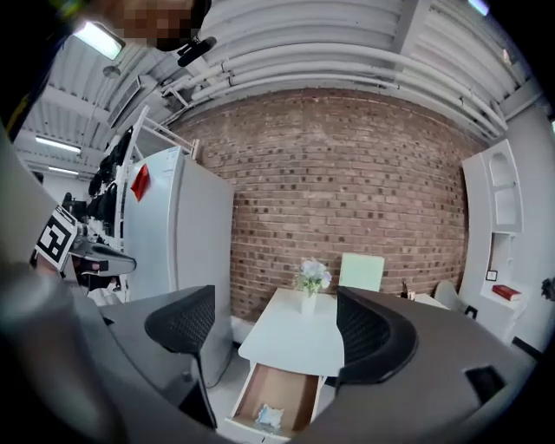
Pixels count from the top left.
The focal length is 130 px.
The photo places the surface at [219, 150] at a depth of 105 centimeters.
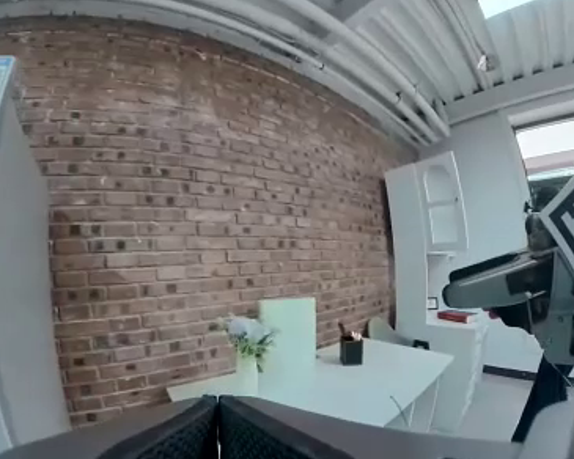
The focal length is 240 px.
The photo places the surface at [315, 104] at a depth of 164 centimeters.
